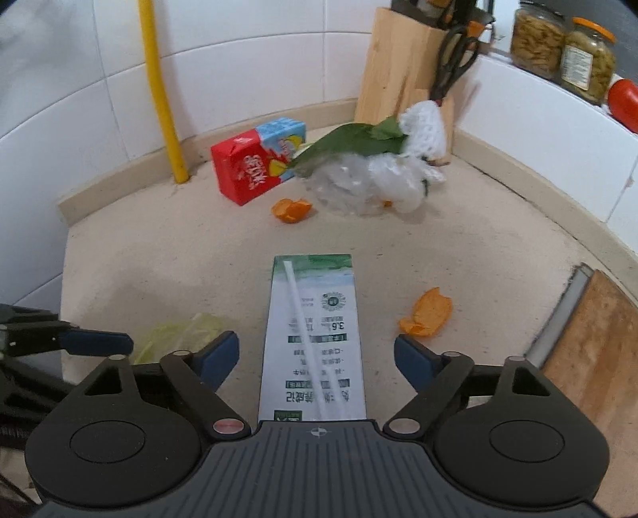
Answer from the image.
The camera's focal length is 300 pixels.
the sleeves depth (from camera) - No sleeves in this image.
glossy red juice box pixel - x=255, y=167
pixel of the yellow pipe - x=161, y=92
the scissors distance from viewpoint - 25.9 cm.
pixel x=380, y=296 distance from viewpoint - 23.3 cm.
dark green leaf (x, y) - x=351, y=144
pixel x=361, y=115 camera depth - 42.2 cm.
